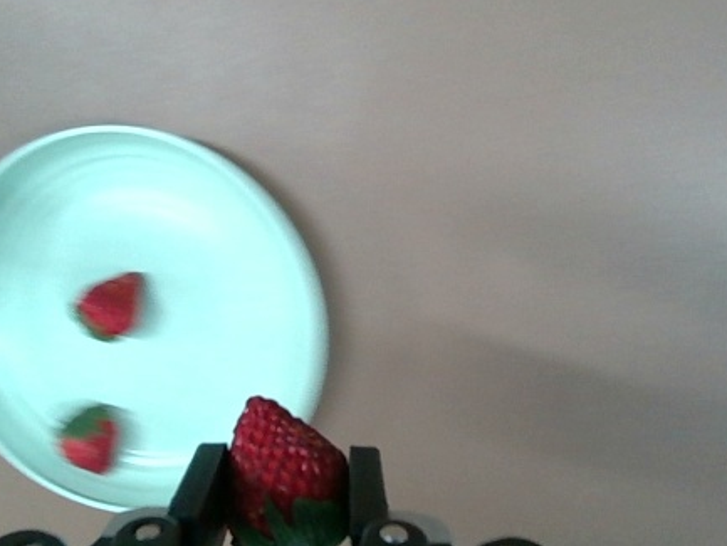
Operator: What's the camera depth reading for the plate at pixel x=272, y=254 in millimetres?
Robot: Approximately 313 mm.
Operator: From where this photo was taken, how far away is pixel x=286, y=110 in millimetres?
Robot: Approximately 311 mm.
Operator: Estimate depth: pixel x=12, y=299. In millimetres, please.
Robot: Roughly 335 mm from the viewpoint.
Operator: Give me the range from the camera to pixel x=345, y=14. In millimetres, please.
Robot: Depth: 301 mm.
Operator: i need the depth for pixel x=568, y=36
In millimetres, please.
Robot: It's roughly 295 mm from the lens.
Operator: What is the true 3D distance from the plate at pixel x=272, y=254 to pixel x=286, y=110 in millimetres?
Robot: Around 70 mm.
